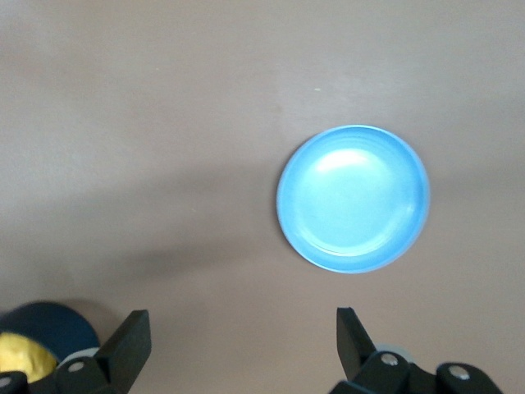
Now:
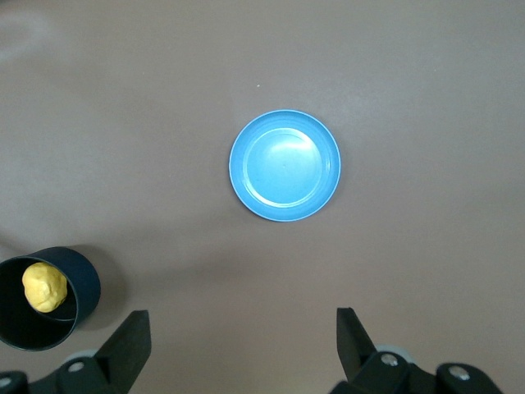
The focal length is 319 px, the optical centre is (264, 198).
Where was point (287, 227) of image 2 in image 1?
[347, 276]
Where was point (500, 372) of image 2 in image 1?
out of view
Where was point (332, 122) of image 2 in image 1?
[415, 141]
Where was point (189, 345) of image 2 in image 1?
out of view
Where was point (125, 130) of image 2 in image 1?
[132, 145]
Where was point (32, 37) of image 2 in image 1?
out of view
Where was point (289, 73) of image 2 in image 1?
[362, 73]
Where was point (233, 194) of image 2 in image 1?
[278, 234]
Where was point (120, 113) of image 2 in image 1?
[125, 122]
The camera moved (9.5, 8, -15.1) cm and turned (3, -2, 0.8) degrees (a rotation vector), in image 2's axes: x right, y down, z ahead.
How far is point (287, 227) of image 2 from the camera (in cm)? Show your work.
Same point in image 1: (347, 276)
Lens distortion: small
Without the rotation = (347, 276) rotated by (-3, 2, -0.8) degrees = (362, 294)
Parallax in x = 362 - 287 = 75 px
Pixels from centre = 362 - 264 = 98 px
Depth = (focal length * move right - pixels from centre * move ahead) / parallax = (319 * 9.5 - 98 * (-15.1)) / 75 = (3030.5 - (-1479.8)) / 75 = 4510.3 / 75 = 60.1 cm
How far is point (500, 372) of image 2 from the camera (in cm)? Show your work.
Same point in image 1: out of view, so can't triangulate
Estimated depth ≈ 62.0 cm
